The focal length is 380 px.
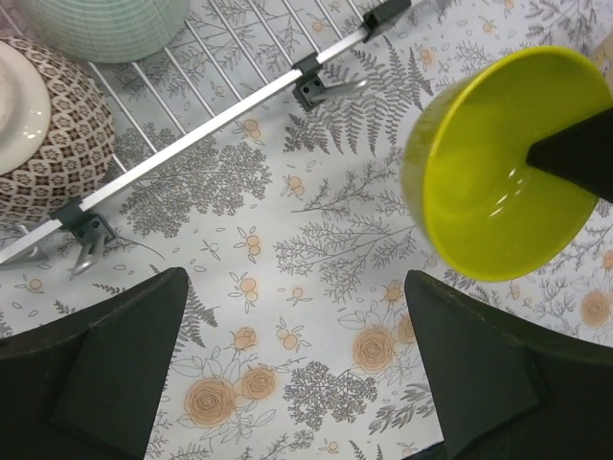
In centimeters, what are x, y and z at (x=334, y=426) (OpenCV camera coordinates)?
(3.1, 16.9, 32.7)

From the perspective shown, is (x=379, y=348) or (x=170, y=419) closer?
(x=170, y=419)

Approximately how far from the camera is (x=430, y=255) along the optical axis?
35.1 centimetres

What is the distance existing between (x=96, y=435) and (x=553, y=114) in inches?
9.38

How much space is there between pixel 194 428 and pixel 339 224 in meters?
0.205

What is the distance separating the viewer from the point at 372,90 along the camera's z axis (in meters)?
0.338

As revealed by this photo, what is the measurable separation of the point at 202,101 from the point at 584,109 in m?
0.224

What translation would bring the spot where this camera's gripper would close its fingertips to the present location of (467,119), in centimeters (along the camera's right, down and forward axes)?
(9.4, -8.0, 5.4)

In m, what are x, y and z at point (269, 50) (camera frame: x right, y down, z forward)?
(-0.025, -0.155, 0.316)

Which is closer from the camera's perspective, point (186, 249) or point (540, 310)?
point (186, 249)

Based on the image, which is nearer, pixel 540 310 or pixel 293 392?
pixel 293 392

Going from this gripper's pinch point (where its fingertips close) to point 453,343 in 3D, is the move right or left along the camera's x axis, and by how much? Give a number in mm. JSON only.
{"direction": "right", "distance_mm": 45}

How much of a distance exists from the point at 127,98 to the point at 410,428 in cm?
37.5

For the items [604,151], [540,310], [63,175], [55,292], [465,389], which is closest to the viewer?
[465,389]

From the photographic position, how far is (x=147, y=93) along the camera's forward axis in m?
0.292

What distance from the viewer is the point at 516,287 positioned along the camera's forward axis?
1.229ft

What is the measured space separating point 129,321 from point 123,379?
15 millimetres

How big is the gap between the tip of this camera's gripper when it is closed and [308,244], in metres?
0.174

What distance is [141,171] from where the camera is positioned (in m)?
0.227

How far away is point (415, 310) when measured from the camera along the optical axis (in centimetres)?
14.0

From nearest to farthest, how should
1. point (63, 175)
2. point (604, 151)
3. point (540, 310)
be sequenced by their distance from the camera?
point (604, 151) → point (63, 175) → point (540, 310)

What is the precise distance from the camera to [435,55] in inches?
13.93

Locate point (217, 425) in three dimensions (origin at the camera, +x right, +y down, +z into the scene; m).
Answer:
(-0.066, 0.156, 0.303)

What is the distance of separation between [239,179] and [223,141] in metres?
0.034

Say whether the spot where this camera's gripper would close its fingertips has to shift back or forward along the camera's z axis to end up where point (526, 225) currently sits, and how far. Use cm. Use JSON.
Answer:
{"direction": "forward", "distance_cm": 6.5}

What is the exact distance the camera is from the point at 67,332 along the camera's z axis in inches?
3.32

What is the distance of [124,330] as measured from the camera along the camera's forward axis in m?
0.099
